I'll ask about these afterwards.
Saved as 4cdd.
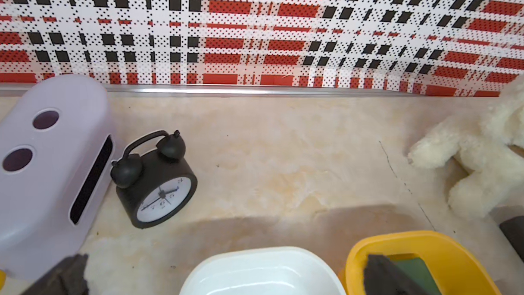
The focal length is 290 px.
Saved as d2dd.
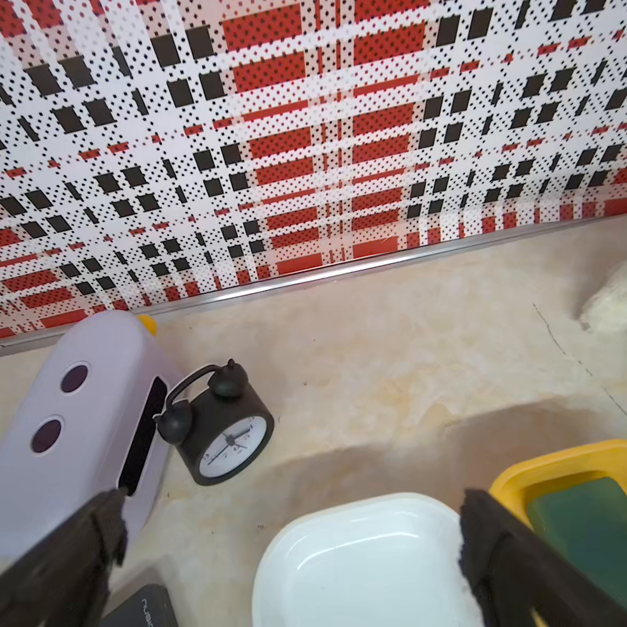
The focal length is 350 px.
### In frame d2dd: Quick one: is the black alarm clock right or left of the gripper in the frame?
left

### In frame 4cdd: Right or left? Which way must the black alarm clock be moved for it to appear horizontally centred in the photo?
right

